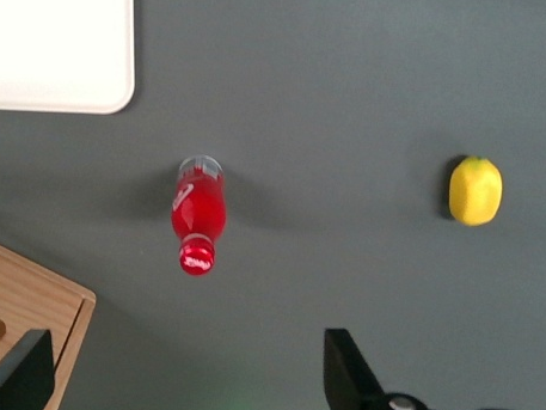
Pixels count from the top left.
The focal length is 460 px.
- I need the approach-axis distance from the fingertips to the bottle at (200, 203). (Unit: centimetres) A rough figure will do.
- 27 cm
